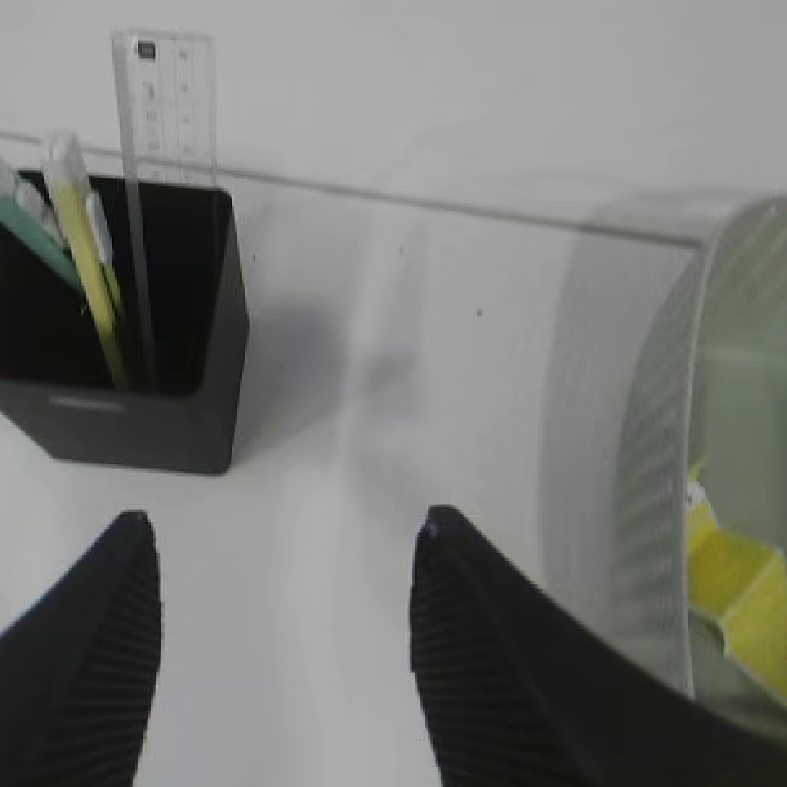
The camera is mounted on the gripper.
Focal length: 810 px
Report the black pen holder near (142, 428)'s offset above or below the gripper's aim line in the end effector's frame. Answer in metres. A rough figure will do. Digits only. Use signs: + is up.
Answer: -0.05
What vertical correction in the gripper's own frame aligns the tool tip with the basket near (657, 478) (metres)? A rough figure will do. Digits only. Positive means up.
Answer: -0.06
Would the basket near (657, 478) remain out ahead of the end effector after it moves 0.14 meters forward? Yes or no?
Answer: No.
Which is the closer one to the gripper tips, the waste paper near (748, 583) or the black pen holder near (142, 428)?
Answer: black pen holder
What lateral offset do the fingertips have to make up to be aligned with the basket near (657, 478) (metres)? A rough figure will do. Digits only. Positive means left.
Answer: -0.12
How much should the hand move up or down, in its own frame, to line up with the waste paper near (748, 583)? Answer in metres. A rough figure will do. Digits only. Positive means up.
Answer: -0.11
